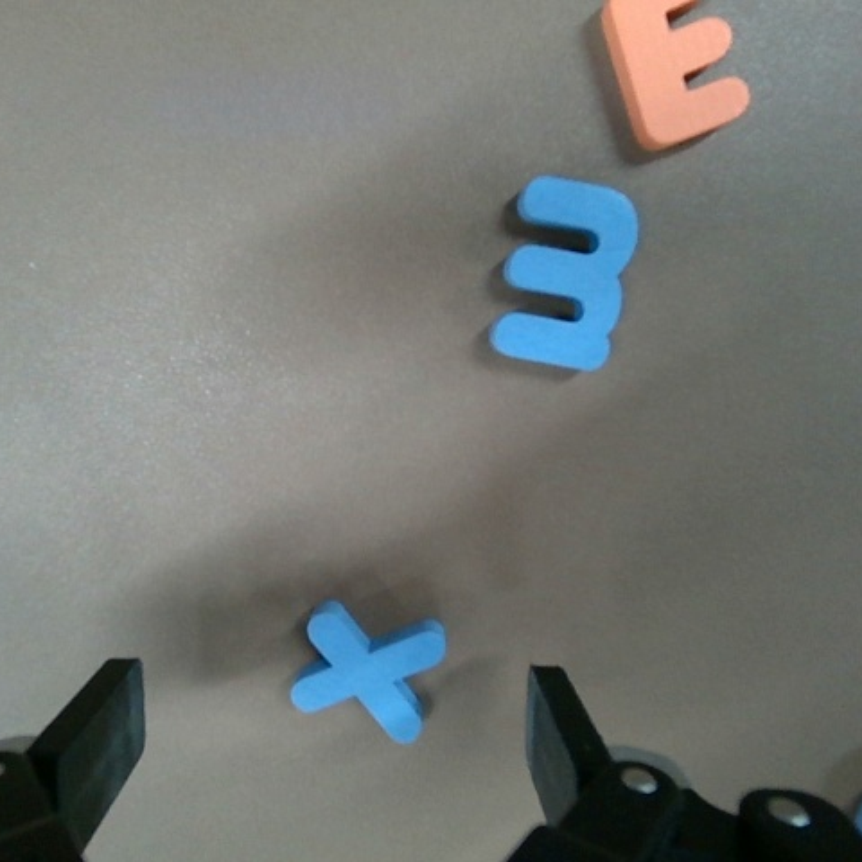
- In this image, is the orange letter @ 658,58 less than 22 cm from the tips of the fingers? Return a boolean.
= True
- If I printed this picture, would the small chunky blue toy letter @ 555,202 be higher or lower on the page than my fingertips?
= Higher
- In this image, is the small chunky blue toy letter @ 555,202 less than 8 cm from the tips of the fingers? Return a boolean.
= False
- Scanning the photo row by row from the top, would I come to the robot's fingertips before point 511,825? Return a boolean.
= True
